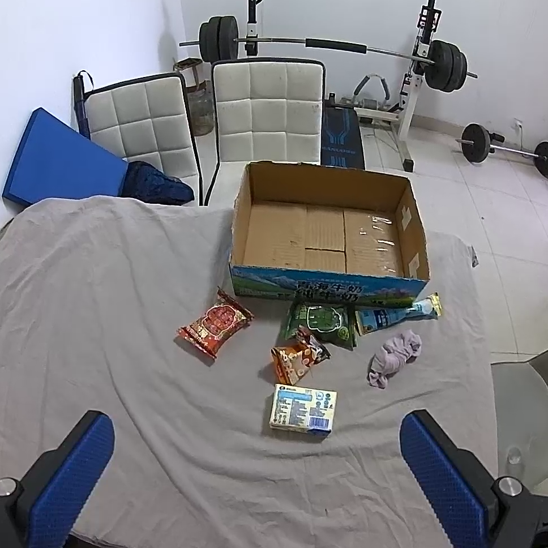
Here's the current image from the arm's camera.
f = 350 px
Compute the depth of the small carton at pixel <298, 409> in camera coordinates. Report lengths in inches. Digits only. 19.6
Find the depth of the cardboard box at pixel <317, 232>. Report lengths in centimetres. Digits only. 67.7
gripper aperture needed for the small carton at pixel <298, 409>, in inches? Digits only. 2.6
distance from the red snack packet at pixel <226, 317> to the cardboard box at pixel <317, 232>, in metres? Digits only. 0.260
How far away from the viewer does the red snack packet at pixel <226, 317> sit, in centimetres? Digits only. 58.2
